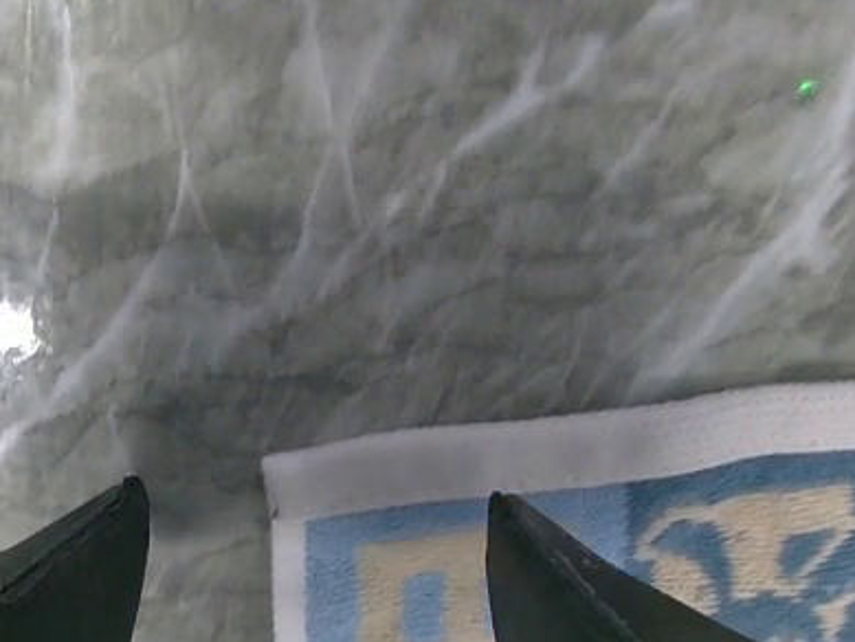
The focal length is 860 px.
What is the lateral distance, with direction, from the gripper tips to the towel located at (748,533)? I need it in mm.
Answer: 88 millimetres right
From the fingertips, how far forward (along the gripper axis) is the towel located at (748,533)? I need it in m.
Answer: 0.011 metres
